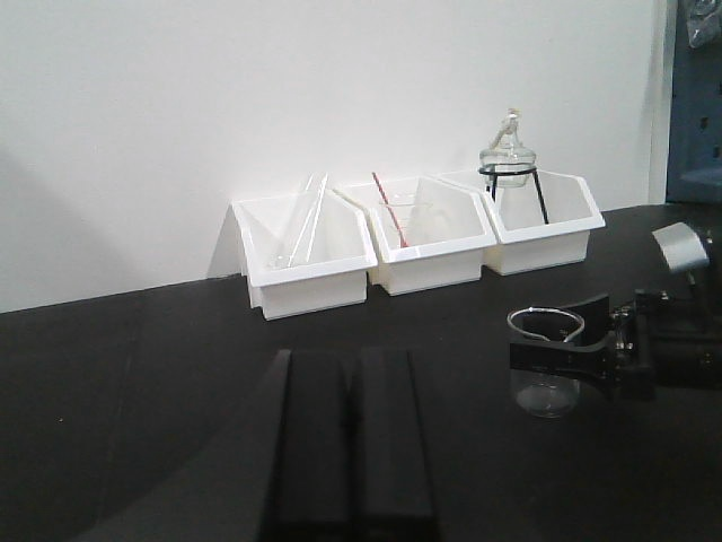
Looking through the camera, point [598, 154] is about 99.8 cm away.
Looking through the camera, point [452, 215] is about 79.2 cm away.
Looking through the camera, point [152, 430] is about 47.1 cm away.
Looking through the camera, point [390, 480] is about 7.7 cm away.
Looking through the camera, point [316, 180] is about 86.8 cm away.
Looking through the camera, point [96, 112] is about 75.8 cm away.
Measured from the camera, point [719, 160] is 103.9 cm away.
